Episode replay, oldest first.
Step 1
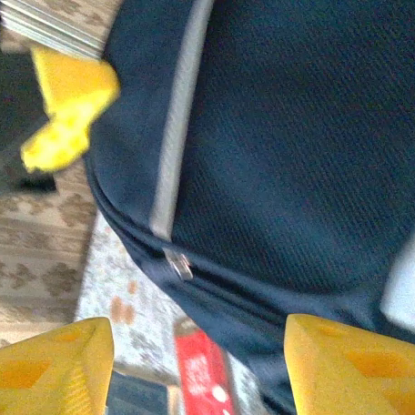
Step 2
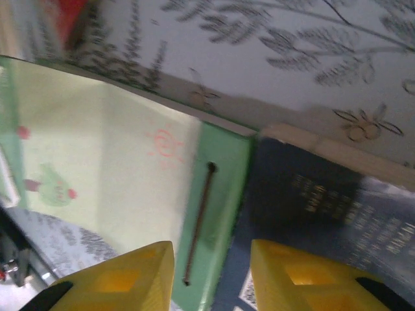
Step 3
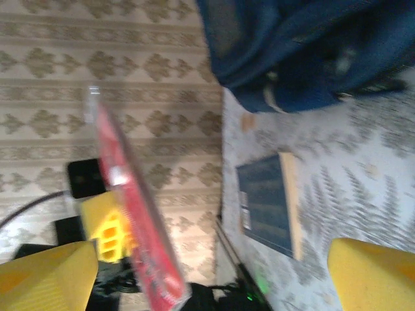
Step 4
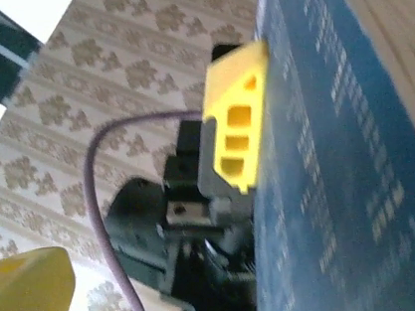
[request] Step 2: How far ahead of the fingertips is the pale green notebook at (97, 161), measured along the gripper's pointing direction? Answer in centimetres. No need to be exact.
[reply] Roughly 5 cm.
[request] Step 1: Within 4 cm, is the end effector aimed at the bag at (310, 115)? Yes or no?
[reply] No.
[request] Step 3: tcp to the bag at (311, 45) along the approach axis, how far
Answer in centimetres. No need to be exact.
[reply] Roughly 15 cm.
